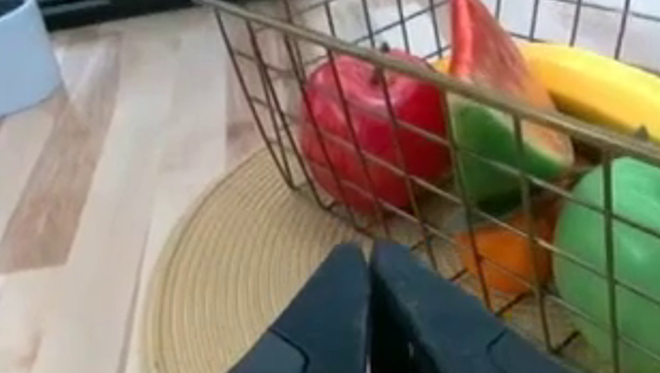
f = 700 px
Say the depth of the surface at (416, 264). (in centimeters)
9.5 centimetres.
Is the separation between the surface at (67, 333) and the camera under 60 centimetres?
Yes.
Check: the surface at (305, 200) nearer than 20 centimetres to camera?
No.
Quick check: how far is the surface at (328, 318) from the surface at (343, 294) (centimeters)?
0.7 centimetres.
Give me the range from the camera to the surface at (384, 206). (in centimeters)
31.2 centimetres.
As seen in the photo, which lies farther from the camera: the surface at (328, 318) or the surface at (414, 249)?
The surface at (414, 249).
